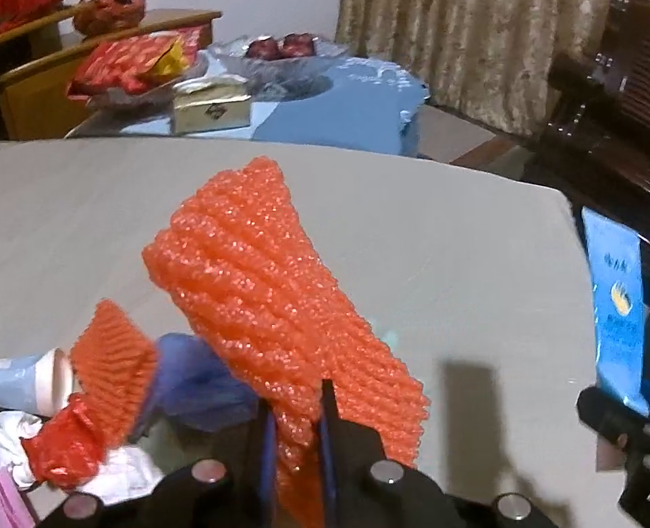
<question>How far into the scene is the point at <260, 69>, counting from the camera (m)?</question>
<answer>About 0.669 m</answer>
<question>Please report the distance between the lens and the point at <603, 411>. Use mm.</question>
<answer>About 141 mm</answer>
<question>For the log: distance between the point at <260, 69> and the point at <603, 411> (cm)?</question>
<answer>About 70.3 cm</answer>
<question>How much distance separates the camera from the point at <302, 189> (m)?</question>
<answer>About 0.483 m</answer>
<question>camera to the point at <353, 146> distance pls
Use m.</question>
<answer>About 0.588 m</answer>
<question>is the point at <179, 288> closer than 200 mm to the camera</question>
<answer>Yep</answer>
